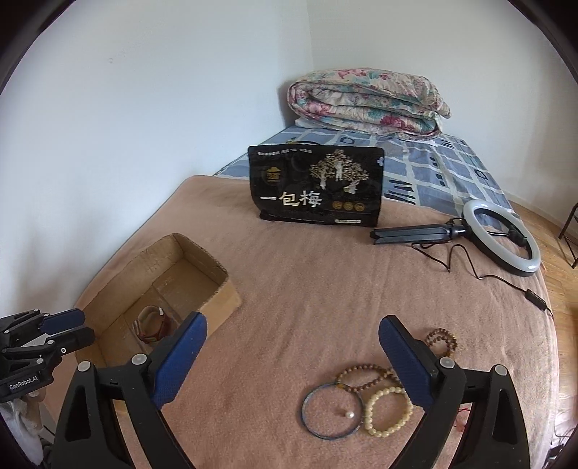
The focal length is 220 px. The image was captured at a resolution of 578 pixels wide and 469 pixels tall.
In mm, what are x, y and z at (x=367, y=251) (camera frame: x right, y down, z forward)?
(128, 2, 356)

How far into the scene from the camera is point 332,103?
0.831m

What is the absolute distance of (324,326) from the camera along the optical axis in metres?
0.272

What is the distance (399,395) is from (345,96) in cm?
104.9

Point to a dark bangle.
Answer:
[331,411]

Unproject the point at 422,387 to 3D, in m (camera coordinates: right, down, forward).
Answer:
(0.049, 0.051, 0.061)

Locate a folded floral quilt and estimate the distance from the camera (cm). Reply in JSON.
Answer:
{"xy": [369, 105], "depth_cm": 78.2}

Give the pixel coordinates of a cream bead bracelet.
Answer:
[387, 411]

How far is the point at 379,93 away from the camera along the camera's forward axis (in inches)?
27.97

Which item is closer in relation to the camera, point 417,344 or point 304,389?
point 417,344

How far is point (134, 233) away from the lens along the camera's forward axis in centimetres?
46.7

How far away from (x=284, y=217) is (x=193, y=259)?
0.616ft

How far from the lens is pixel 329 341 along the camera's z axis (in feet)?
0.840

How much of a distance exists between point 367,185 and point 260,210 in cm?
21.2

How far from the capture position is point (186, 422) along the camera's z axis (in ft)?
0.608

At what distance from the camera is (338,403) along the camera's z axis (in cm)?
20.0

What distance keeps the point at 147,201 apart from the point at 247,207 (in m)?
0.280

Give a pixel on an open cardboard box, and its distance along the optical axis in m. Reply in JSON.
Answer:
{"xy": [224, 307], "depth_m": 0.269}

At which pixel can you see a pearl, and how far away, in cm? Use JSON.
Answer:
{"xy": [349, 415], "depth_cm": 18.5}

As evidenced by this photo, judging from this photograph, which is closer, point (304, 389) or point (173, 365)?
point (173, 365)

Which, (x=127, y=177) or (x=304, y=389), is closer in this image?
(x=304, y=389)

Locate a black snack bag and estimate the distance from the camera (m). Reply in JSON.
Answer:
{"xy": [318, 188], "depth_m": 0.374}

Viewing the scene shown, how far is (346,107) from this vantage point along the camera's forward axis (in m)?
0.828
